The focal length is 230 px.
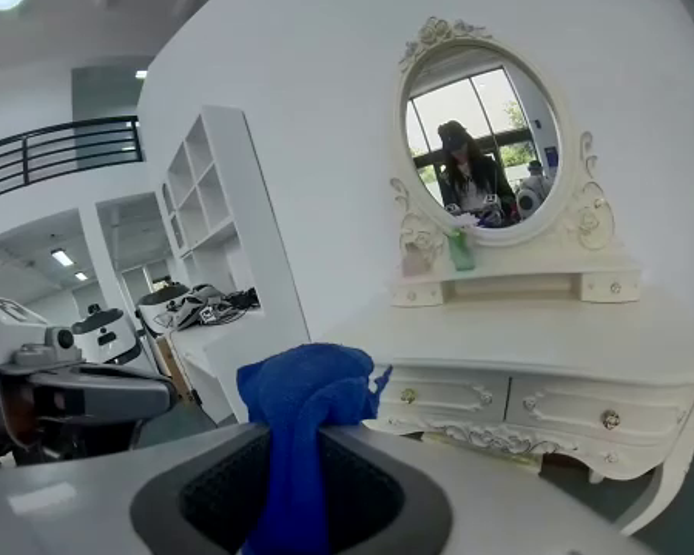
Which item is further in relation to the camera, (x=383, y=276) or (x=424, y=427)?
(x=383, y=276)

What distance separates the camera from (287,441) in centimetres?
8.5

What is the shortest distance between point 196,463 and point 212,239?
151.1cm

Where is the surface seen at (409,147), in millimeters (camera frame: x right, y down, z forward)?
(217, -431, 749)

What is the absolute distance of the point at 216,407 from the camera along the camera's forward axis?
1.291 meters

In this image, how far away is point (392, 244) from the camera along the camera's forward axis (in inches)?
35.94

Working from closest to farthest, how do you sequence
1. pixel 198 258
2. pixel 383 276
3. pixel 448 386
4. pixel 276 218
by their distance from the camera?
pixel 448 386 < pixel 383 276 < pixel 276 218 < pixel 198 258

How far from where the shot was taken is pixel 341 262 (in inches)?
42.18

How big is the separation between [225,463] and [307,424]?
39 mm

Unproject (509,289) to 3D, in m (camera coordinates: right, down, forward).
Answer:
(0.503, 0.024, 0.678)

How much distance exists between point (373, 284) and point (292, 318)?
0.524 metres

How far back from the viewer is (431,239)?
0.778 meters

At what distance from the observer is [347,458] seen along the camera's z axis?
0.232 feet

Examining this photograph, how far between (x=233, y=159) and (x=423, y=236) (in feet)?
3.240

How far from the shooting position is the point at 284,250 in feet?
4.152

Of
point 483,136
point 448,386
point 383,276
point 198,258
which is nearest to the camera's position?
point 448,386

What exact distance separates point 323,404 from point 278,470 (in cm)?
3.8

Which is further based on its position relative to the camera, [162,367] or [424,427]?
[162,367]

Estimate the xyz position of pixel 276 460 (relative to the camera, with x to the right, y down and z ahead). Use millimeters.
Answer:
(-28, 82, 82)

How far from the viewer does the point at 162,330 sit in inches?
60.60

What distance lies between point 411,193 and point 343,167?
324 mm

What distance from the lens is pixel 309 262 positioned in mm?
1190

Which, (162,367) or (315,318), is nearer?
(315,318)
